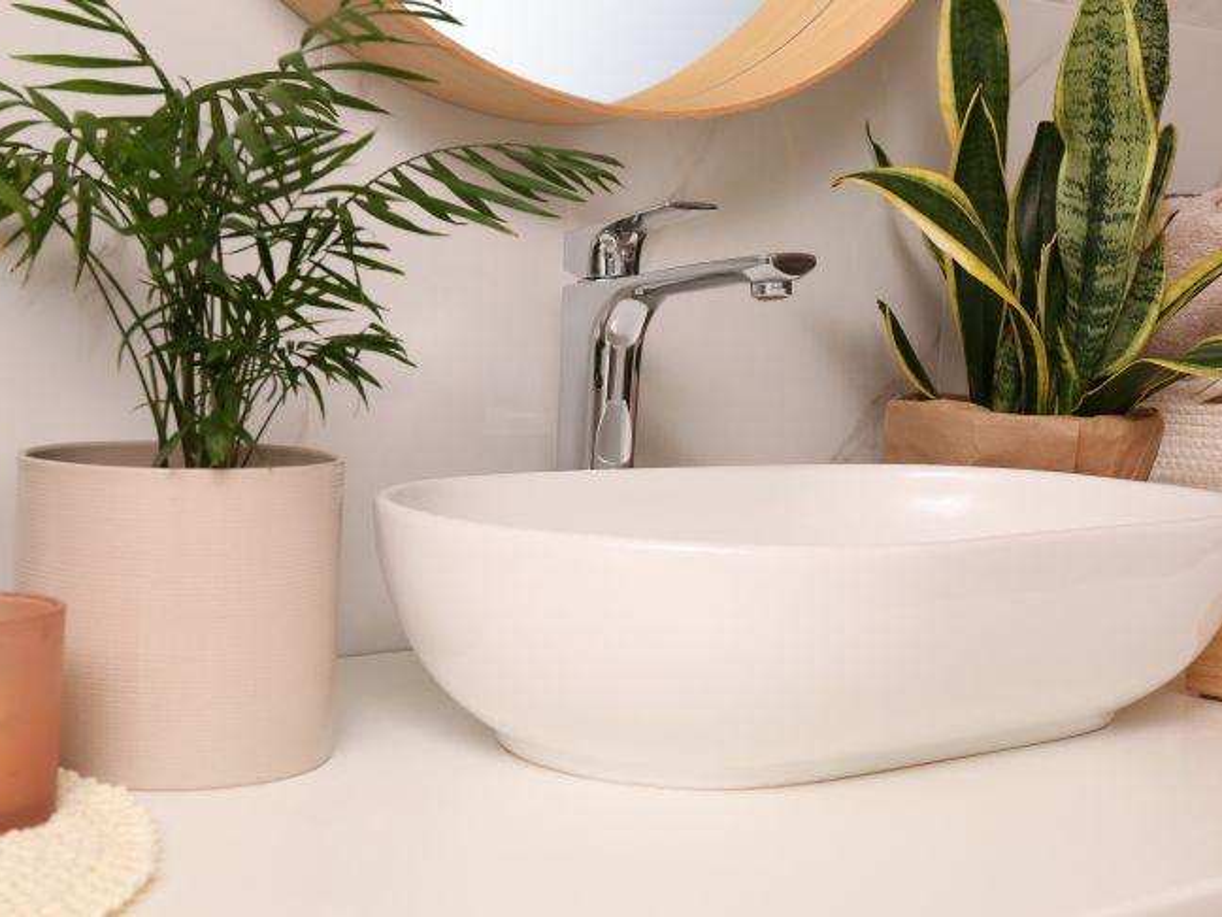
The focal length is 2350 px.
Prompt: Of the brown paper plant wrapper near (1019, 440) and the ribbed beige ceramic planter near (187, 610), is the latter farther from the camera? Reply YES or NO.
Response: NO

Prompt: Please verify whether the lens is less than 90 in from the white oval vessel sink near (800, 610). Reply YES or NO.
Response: YES

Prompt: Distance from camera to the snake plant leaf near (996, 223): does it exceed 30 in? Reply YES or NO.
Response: YES

